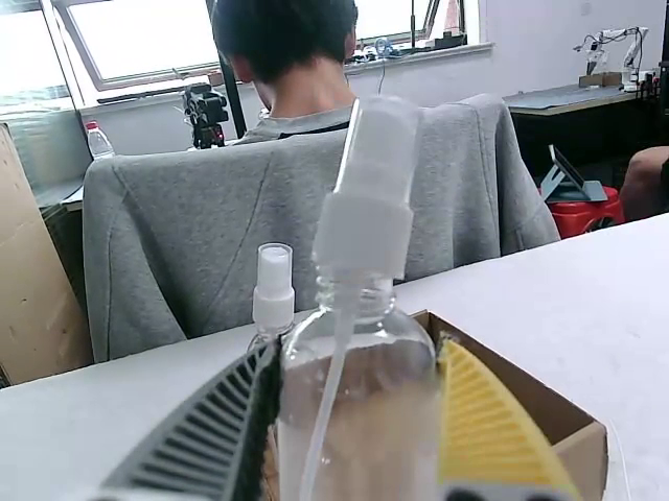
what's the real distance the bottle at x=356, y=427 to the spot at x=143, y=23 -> 2716mm
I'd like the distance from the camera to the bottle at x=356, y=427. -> 107mm
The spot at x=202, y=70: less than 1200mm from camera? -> No
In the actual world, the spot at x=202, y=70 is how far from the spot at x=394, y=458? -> 2671mm
